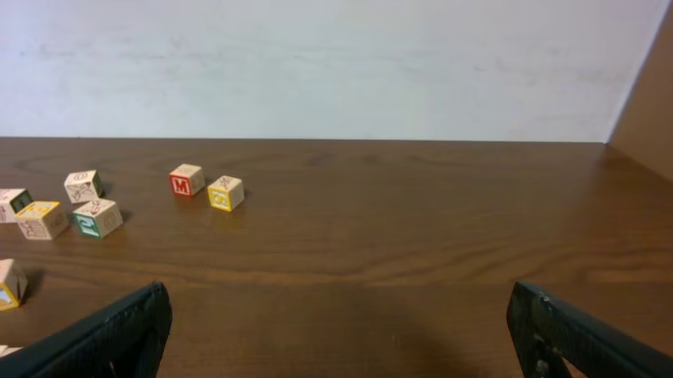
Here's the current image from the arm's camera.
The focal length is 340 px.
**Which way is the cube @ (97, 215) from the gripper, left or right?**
Left.

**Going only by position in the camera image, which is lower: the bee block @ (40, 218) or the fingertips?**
The fingertips.

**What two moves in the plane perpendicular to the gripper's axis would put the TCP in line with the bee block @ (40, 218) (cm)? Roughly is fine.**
31cm left; 10cm down.

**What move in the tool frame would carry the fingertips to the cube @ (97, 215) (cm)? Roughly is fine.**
25cm left; 10cm down; 24cm forward.

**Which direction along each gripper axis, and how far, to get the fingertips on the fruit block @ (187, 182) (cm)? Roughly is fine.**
18cm left; 10cm down; 32cm forward.

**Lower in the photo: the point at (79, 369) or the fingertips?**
The point at (79, 369).

